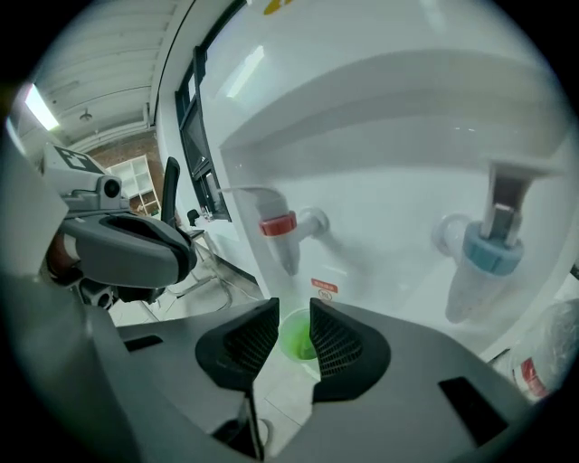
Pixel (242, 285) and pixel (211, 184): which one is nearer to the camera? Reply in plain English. Pixel (242, 285), by the look of it.
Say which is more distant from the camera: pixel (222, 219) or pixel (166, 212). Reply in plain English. It would be pixel (222, 219).
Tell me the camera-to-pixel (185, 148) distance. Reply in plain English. Approximately 1.55 m.
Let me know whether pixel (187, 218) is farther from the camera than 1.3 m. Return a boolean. true
